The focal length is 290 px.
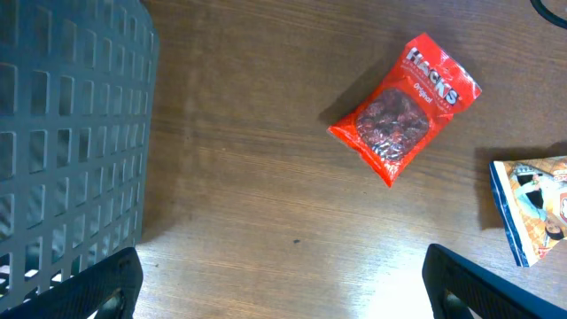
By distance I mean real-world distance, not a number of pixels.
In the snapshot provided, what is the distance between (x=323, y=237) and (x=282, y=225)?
0.06 metres

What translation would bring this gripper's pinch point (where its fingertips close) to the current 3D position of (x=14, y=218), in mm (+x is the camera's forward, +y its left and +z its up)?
(78, 163, -2)

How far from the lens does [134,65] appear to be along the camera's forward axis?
0.985 feet

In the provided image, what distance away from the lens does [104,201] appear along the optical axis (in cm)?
28.3

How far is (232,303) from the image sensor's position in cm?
42.1

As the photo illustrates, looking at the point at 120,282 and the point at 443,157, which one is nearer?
the point at 120,282

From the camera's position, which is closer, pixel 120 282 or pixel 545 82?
pixel 120 282

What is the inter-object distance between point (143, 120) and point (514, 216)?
1.563ft

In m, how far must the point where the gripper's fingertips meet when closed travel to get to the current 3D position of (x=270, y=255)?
0.33

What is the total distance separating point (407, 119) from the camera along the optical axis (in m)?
0.35

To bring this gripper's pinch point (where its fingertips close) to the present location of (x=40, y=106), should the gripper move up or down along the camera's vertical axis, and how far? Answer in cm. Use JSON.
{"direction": "up", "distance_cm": 6.8}

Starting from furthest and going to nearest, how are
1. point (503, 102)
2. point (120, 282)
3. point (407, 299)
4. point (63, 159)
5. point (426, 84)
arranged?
point (407, 299) > point (503, 102) > point (426, 84) > point (63, 159) > point (120, 282)

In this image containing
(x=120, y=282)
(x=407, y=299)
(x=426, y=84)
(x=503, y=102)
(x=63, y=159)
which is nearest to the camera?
(x=120, y=282)

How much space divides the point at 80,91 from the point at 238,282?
1.041 ft

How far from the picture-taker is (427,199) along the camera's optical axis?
0.40 m

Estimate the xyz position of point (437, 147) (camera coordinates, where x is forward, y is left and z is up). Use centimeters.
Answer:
(38.8, -20.7, 1.7)

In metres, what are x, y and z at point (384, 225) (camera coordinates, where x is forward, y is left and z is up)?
(0.403, -0.140, -0.092)

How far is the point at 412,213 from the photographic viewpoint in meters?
0.40

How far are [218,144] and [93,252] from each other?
0.19 meters

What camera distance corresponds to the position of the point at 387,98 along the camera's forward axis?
1.147ft

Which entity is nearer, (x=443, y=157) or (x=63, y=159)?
(x=63, y=159)

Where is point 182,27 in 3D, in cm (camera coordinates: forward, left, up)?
(37.2, 13.2, 17.2)

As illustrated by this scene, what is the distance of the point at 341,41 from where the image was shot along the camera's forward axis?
1.220 feet

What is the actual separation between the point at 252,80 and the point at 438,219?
0.32 m

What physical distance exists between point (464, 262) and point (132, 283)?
3.92 inches

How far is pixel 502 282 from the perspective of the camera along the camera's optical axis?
0.07 metres

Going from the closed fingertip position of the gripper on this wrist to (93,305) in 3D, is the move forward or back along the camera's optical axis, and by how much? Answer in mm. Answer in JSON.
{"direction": "back", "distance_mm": 24}
